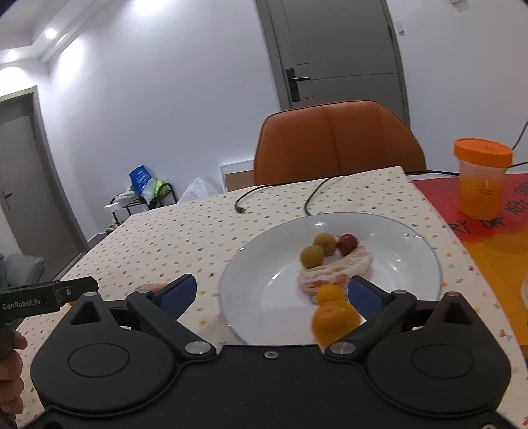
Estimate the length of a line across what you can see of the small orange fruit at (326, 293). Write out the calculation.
Physical size ≈ 2.4 cm
Edges: (315, 296), (342, 290)
Size in pixels = sqrt((342 - 315)^2 + (296 - 290)^2) = 28 px
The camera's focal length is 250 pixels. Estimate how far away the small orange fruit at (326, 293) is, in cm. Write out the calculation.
Depth = focal length * physical size / size in pixels = 250 * 2.4 / 28 = 21.4 cm
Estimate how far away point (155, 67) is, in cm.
148.4
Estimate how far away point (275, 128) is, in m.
0.61
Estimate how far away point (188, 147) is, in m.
1.76
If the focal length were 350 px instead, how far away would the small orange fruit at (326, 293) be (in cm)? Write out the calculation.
Depth = focal length * physical size / size in pixels = 350 * 2.4 / 28 = 30.0 cm
